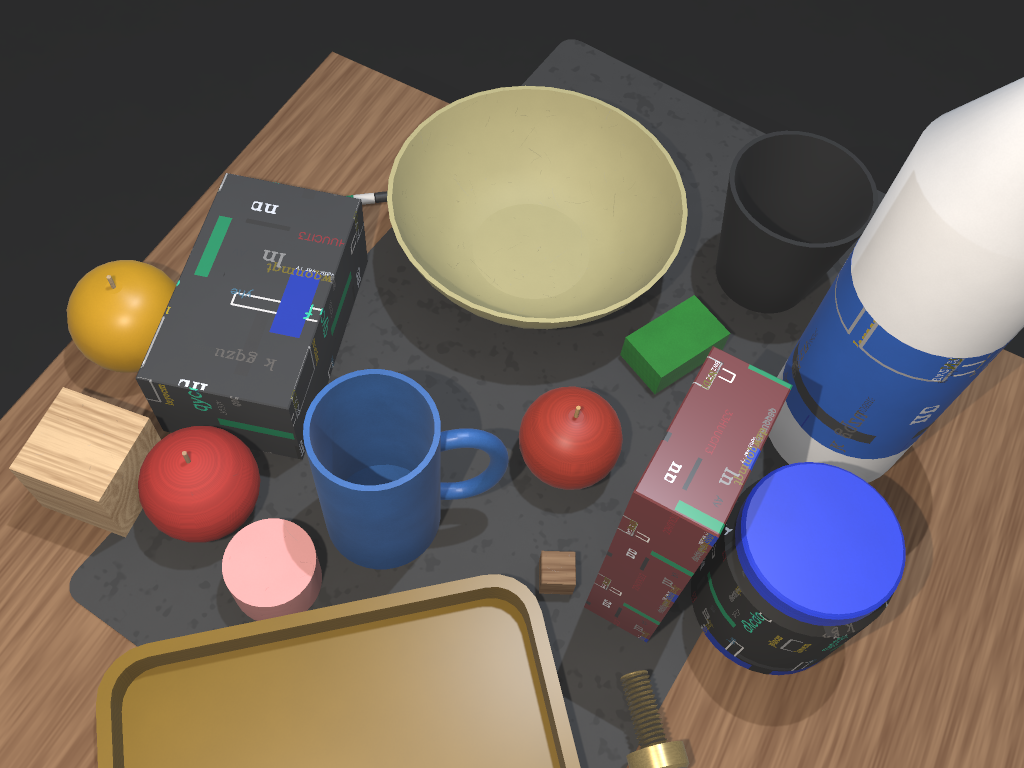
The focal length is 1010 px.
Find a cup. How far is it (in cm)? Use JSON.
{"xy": [792, 206], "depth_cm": 67.7}
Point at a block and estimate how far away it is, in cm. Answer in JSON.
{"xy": [87, 461], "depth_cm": 53.8}
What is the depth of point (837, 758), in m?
0.541
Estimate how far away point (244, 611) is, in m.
0.552
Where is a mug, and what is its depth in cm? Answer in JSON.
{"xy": [384, 448], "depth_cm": 58.2}
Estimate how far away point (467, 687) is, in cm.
54.3
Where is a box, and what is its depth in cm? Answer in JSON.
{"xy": [686, 492], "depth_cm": 42.6}
